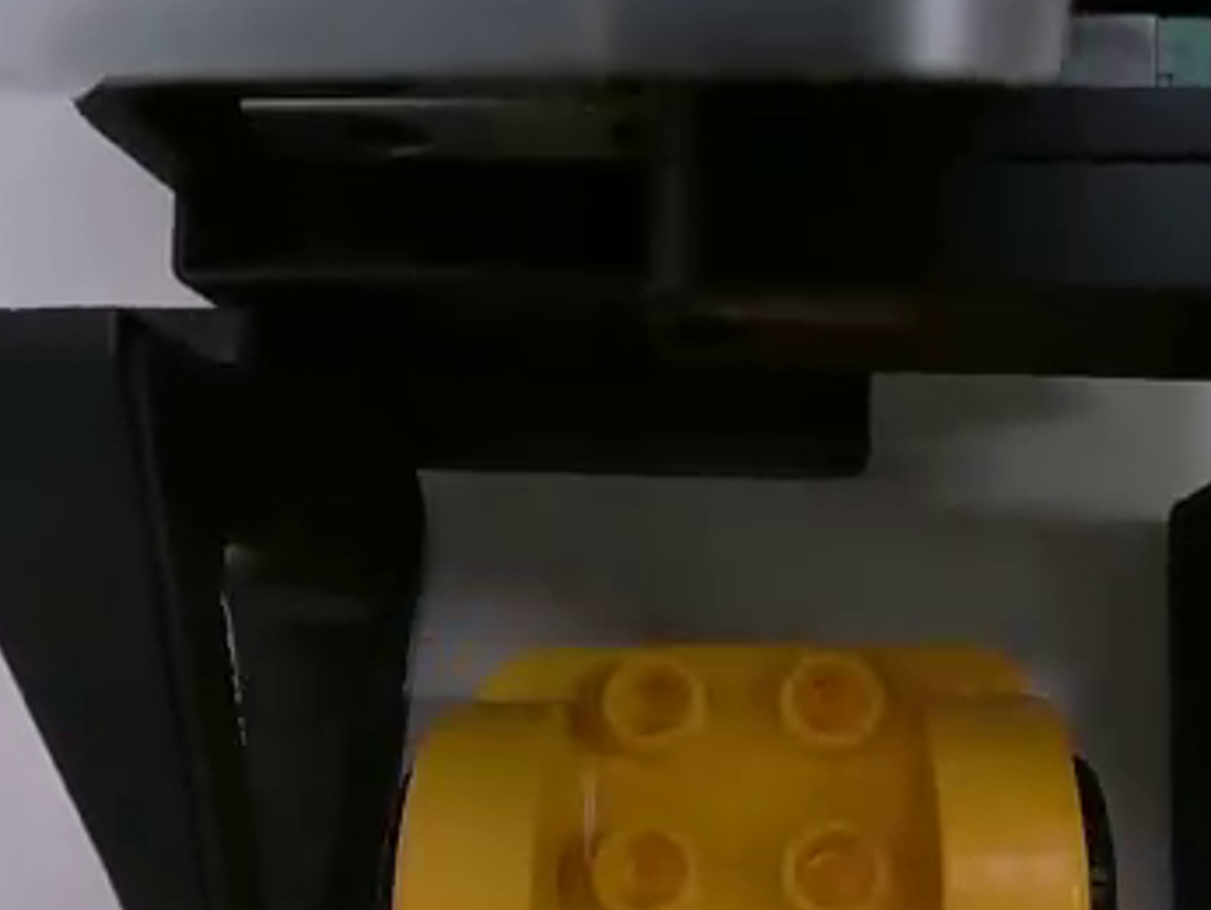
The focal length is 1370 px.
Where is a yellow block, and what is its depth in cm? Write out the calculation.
Position in the image: (663, 845)
Edge pixels: (401, 852), (1083, 863)
Size in pixels = √((1083 − 401)² + (863 − 852)²) = 682 px
Actual size ≈ 5.5 cm
Depth = focal length × actual size / size in pixels = 1370 × 5.5 / 682 = 11.0 cm
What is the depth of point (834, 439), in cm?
14.4
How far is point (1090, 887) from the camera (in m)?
0.11
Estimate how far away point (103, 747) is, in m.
0.10
